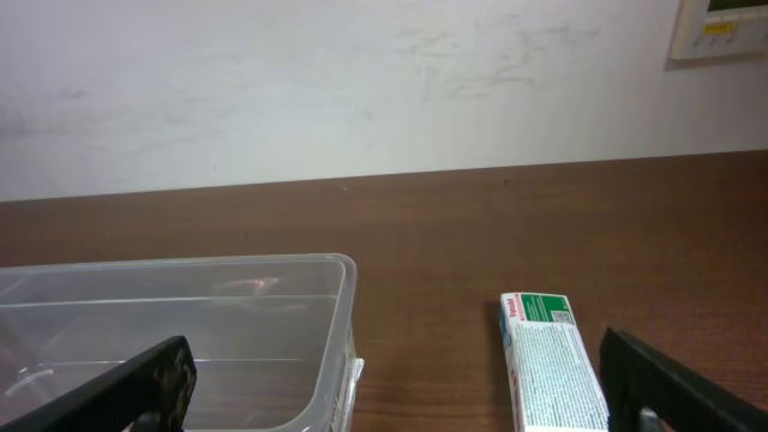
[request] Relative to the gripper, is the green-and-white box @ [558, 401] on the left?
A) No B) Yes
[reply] A
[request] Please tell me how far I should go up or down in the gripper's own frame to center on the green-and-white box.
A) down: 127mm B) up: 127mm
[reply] A
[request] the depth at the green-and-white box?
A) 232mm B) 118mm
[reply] A
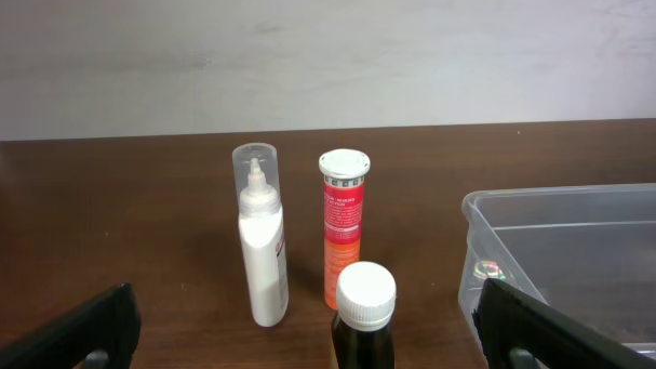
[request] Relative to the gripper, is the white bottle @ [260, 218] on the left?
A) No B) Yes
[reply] B
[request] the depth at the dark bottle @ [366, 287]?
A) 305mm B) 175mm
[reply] B
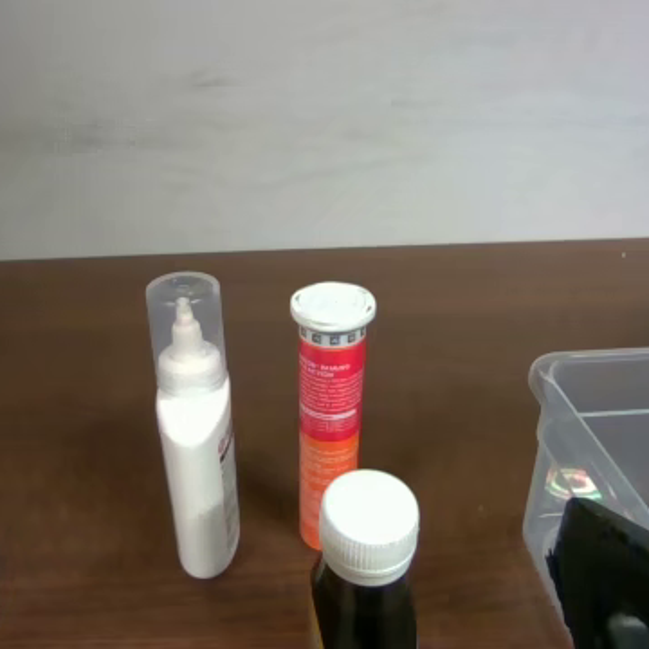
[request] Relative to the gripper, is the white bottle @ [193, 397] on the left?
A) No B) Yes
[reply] B
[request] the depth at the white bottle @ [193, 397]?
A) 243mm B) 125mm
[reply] A
